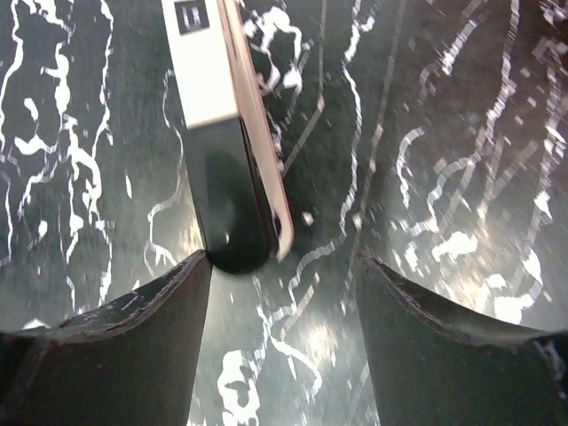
(1) depth of the surface at (27, 196)
Solution: Roughly 7.9 in.
(2) How much distance separates the camera from the surface at (257, 285)?
Solution: Roughly 7.8 in.
(3) What's the distance from my viewpoint to the surface at (89, 224)?
Solution: Roughly 7.9 in.
(4) Estimate how far from the lens the surface at (242, 193) is.
Solution: Roughly 5.5 in.
